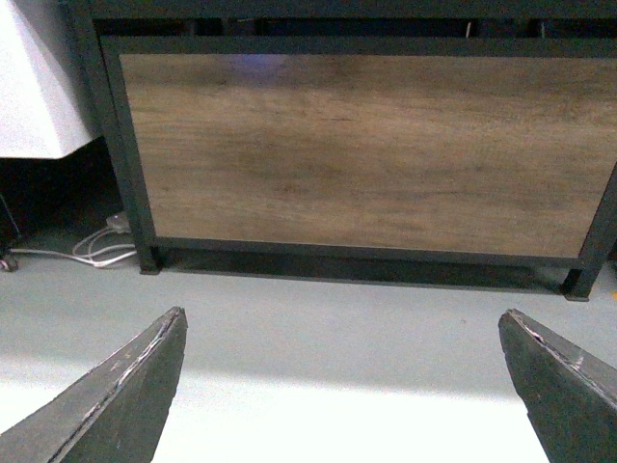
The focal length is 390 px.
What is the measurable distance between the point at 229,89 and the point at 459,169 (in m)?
0.469

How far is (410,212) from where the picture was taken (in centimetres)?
81.5

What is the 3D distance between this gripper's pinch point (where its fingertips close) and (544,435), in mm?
52

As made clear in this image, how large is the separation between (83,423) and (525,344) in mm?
91

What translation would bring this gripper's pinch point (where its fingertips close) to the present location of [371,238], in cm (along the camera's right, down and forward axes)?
(13.3, -1.7, 75.7)

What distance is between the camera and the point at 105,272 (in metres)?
0.990

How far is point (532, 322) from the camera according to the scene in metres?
0.090

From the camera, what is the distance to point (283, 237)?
2.872 ft

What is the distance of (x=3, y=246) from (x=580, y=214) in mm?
1440

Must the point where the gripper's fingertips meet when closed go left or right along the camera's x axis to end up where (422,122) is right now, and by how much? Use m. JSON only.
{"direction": "right", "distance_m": 0.206}

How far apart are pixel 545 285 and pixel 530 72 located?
0.517 metres

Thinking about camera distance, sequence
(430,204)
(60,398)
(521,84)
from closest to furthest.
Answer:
(60,398)
(521,84)
(430,204)

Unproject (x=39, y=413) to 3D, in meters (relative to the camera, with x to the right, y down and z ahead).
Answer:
(-0.046, 0.030, 0.064)

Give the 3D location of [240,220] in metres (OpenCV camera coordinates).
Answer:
(-0.152, -0.036, 0.862)

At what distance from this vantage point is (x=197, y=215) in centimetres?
86.8

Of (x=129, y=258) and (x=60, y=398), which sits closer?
(x=60, y=398)

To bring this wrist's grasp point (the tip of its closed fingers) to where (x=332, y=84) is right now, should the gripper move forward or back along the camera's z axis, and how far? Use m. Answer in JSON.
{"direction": "forward", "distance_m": 0.595}

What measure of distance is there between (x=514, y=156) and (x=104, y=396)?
2.678ft

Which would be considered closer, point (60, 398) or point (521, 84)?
point (60, 398)

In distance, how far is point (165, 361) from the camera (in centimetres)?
8.6

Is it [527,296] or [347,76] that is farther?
[527,296]

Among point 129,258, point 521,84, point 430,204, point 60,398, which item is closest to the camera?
point 60,398

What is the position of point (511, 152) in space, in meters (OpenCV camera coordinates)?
(0.390, -0.160, 0.732)

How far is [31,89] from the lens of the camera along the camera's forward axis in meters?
0.727

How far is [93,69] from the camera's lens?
72.4cm

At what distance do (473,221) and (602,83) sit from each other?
321 mm

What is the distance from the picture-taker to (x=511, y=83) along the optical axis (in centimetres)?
67.2
